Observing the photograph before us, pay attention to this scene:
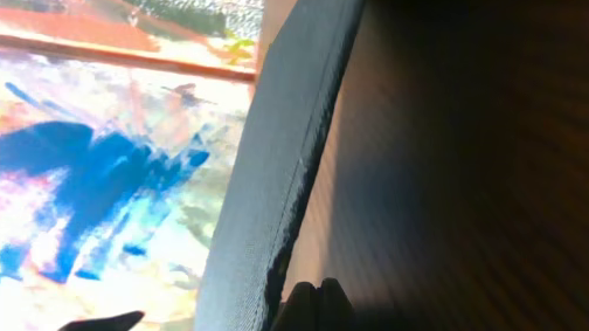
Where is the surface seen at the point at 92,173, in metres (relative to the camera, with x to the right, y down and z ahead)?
(-0.494, 0.020, 0.958)

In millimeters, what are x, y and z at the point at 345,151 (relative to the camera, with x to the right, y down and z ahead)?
(32, -9, 232)

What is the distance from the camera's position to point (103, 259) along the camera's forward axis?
108.2 centimetres

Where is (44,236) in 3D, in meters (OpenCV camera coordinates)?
(-0.651, 0.187, 1.022)

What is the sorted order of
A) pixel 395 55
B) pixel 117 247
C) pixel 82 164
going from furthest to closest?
pixel 117 247 → pixel 82 164 → pixel 395 55

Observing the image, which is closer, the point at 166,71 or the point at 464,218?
the point at 464,218

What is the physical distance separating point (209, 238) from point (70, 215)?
35.6cm

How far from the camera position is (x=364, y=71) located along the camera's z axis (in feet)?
0.70

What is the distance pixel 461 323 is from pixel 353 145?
12.2cm

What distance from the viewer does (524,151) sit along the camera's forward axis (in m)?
0.10

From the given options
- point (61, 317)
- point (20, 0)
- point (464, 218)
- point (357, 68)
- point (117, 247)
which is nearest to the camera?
point (464, 218)

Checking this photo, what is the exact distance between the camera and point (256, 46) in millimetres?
862

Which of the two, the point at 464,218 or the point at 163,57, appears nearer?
the point at 464,218

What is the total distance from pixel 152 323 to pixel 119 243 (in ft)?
1.07

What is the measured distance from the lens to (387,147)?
0.17 metres

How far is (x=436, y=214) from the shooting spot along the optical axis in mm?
131

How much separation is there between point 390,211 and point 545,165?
0.268 feet

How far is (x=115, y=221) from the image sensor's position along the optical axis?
103.1 centimetres

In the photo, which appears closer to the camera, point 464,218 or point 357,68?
point 464,218

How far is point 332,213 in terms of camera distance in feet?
0.81

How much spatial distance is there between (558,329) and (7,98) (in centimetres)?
103.9

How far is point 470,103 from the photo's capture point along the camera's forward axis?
4.64 inches

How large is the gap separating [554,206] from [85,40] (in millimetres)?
921
